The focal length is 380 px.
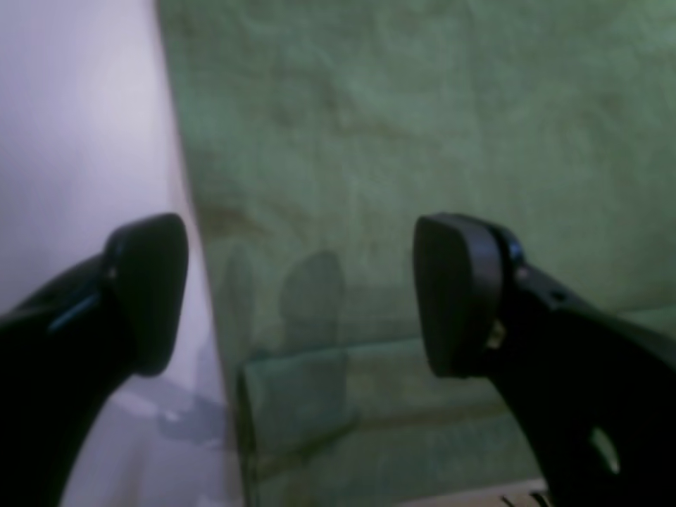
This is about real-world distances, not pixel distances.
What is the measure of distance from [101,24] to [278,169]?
0.090 meters

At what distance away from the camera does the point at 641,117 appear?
0.202 metres

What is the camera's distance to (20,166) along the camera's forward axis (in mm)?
143

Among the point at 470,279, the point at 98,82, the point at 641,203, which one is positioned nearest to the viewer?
the point at 470,279

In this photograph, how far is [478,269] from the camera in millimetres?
75

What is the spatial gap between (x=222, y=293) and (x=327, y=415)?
76mm

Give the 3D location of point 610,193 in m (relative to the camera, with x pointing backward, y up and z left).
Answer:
(-0.203, 0.030, -0.137)

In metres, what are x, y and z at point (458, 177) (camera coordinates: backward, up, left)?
(-0.186, 0.036, -0.056)

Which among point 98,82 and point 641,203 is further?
point 641,203

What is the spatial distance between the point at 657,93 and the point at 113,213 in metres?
0.265

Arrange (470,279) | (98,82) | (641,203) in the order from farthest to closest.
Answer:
(641,203) → (98,82) → (470,279)

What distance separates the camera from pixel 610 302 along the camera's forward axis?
0.695 feet

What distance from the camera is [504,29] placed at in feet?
0.604

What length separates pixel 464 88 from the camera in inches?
7.18

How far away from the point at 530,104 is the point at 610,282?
0.332 ft

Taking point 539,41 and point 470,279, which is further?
point 539,41

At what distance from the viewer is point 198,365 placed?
0.549ft

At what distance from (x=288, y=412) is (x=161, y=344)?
0.337 ft

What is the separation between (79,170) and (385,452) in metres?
0.189

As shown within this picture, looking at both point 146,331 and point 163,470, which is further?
point 163,470

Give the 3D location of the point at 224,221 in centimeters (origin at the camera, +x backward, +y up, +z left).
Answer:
(-16.2, 1.4, 4.9)

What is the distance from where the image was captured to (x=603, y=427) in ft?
0.210

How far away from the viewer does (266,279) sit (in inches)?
6.66
